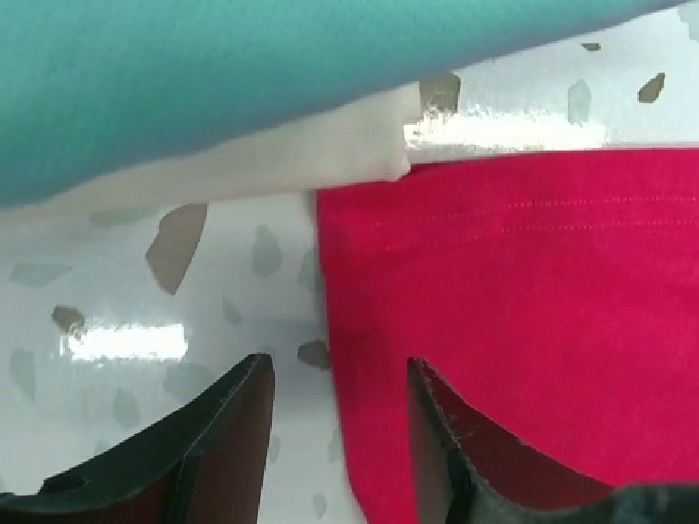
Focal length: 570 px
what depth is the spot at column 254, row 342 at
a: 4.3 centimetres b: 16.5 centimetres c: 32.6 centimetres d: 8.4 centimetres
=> b: 16.5 centimetres
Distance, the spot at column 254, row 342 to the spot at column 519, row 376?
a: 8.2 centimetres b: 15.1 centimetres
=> a: 8.2 centimetres
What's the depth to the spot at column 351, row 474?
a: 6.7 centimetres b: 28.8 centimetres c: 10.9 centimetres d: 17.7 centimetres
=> d: 17.7 centimetres
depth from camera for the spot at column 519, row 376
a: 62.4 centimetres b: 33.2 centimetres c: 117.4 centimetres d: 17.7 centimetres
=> d: 17.7 centimetres
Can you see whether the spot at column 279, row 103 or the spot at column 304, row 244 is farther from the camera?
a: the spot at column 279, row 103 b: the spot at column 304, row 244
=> b: the spot at column 304, row 244
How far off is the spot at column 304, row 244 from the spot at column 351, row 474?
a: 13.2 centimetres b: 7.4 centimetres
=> b: 7.4 centimetres
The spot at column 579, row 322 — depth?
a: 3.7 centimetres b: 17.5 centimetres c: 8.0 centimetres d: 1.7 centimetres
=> b: 17.5 centimetres
